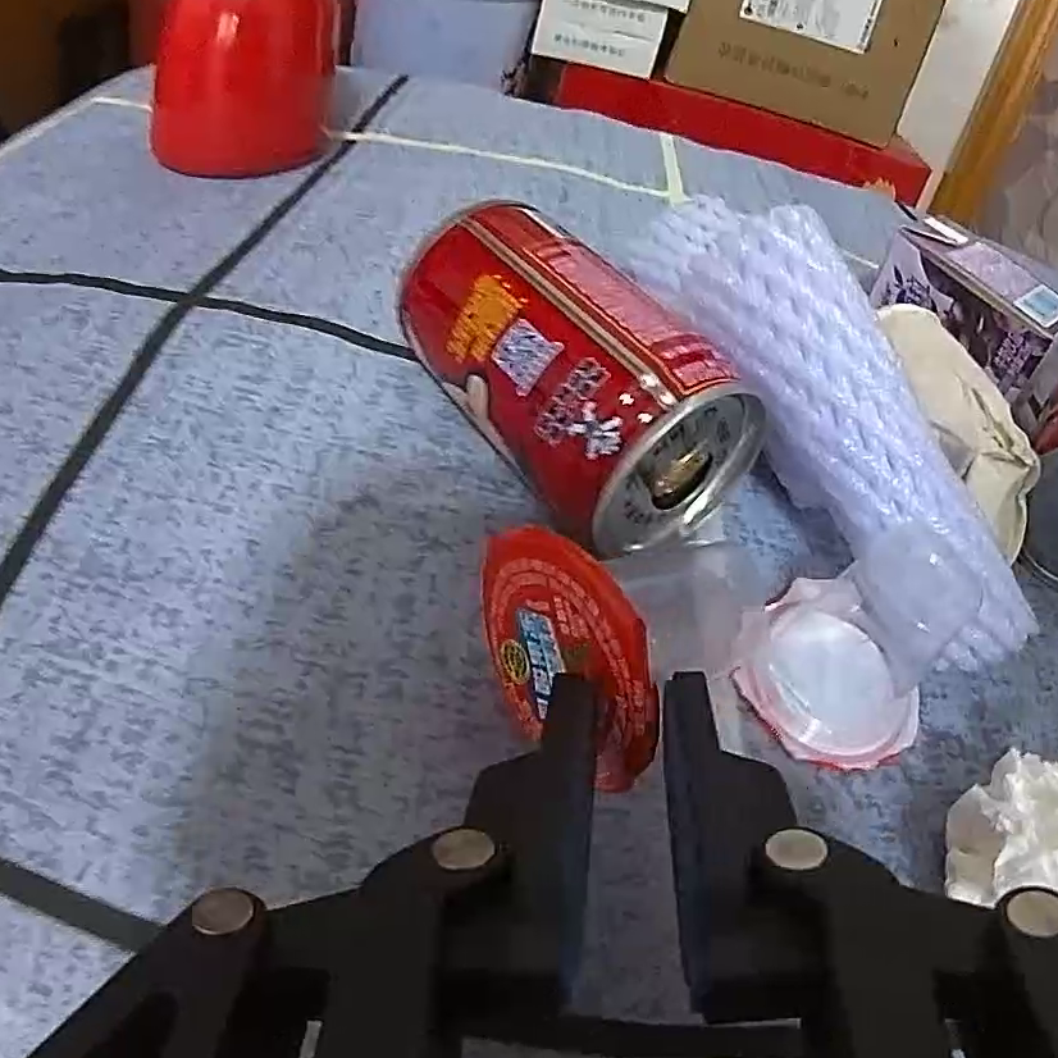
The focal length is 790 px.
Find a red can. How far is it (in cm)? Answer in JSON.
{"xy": [573, 377], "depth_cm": 15.8}
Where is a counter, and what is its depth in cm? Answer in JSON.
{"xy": [65, 570], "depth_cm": 13.3}
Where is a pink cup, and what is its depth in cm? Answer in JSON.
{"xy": [824, 671], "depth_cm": 17.1}
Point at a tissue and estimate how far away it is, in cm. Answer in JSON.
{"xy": [1052, 831], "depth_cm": 11.6}
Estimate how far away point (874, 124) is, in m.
0.721
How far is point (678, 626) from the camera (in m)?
0.169
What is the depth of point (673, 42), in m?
0.679
